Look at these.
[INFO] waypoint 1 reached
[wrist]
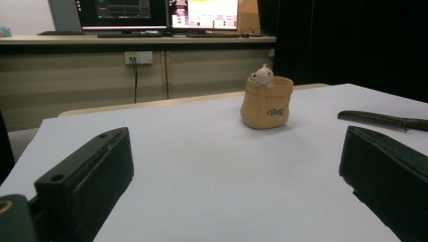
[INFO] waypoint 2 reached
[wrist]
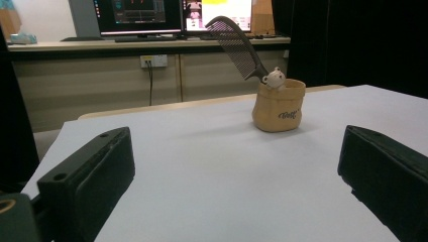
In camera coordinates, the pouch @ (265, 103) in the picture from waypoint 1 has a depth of 14.0 in.
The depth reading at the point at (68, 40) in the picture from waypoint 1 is 47.5 in.
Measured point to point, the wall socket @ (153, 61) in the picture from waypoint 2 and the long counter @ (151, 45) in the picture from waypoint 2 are 3.7 in apart.
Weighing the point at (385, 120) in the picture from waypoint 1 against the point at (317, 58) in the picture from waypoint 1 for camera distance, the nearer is the point at (385, 120) in the picture from waypoint 1.
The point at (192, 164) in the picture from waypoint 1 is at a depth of 11.1 in.
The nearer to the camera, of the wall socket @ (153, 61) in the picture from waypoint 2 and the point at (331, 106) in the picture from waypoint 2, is the point at (331, 106) in the picture from waypoint 2.
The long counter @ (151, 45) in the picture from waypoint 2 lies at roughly 54.2 in from the camera.
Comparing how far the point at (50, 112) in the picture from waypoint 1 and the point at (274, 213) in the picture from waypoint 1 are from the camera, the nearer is the point at (274, 213) in the picture from waypoint 1.
